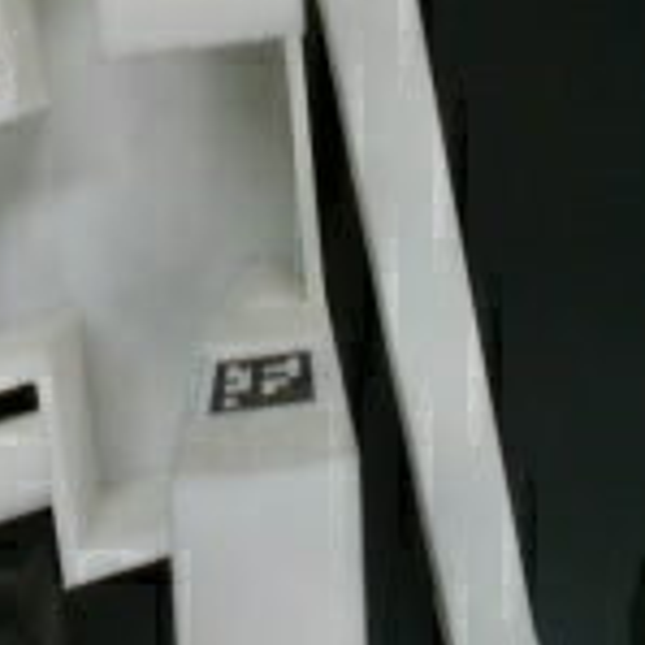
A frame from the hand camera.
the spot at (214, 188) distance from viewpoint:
18.7 cm
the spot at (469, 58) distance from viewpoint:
18.8 cm
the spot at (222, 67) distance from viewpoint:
18.3 cm
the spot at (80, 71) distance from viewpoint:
18.0 cm
